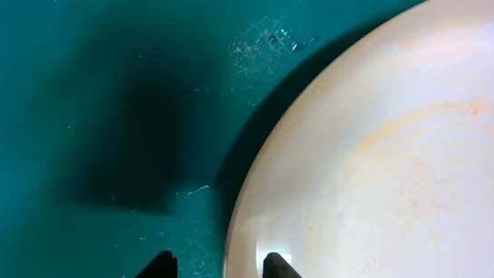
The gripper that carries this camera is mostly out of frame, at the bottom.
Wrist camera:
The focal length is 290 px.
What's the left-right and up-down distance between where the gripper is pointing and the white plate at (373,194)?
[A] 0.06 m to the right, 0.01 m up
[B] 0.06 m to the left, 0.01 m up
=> [A]
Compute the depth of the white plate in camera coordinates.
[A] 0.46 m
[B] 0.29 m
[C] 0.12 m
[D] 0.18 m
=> [C]
